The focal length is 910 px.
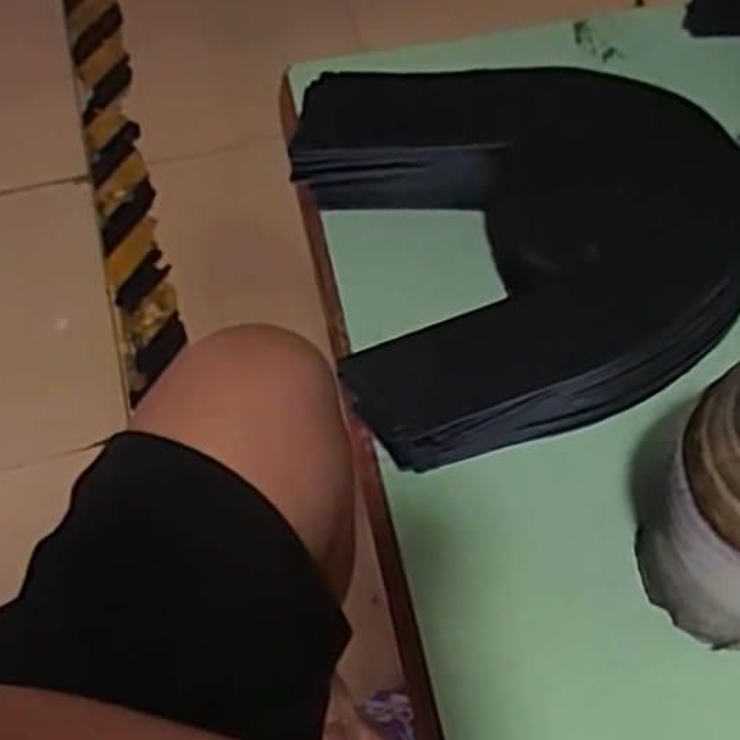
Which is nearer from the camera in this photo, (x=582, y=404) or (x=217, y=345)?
(x=582, y=404)

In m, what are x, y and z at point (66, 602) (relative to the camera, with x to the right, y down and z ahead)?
(-0.164, 0.129, 0.517)

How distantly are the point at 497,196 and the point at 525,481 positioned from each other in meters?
0.171

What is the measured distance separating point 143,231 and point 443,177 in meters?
1.042

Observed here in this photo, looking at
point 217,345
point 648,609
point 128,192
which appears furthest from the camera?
point 128,192

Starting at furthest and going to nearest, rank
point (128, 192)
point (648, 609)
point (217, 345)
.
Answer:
point (128, 192) → point (217, 345) → point (648, 609)

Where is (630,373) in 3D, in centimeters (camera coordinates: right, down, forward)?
(13.6, 0.2, 46.2)

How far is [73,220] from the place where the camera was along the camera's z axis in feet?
5.380

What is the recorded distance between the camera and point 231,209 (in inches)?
65.36

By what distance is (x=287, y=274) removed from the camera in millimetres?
1766

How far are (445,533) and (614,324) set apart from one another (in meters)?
0.140

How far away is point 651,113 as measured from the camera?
0.505 meters

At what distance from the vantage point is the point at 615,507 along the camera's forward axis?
0.468 meters

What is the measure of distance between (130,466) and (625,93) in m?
0.350

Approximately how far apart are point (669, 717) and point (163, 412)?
0.349 metres

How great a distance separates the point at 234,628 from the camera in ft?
1.748

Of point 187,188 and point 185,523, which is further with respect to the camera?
point 187,188

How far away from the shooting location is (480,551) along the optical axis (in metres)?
0.469

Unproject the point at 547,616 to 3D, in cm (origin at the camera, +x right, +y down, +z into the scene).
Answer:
(9.0, 12.5, 44.6)

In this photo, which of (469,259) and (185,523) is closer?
(185,523)

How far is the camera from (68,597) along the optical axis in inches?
20.36

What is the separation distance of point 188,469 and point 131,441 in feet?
0.133

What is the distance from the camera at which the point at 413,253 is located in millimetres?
600
